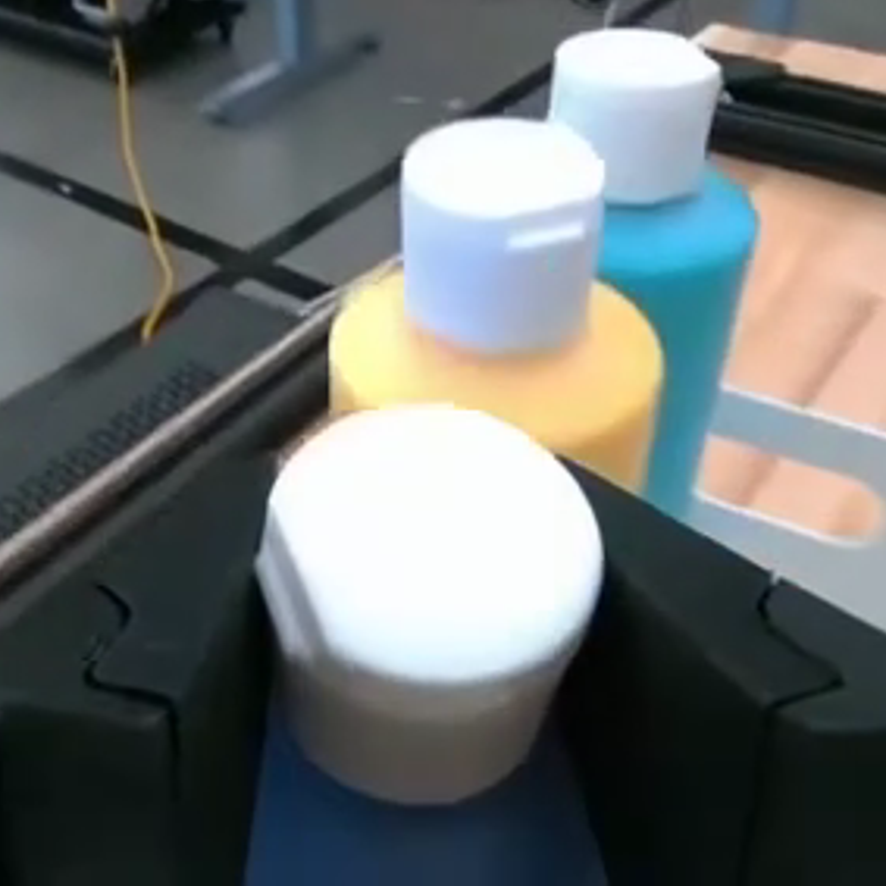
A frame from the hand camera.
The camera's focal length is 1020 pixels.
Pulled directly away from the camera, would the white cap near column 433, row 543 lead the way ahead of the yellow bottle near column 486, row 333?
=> no
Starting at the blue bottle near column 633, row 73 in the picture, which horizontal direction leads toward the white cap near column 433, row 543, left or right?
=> left
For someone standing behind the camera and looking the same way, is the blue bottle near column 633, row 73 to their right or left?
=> right
